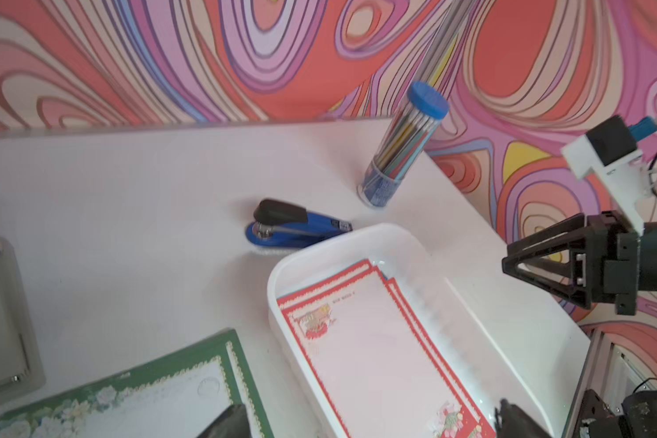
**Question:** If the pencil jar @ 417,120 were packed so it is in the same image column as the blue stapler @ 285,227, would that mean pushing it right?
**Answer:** No.

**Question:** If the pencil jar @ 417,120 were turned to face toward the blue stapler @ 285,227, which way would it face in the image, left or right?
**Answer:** Left.

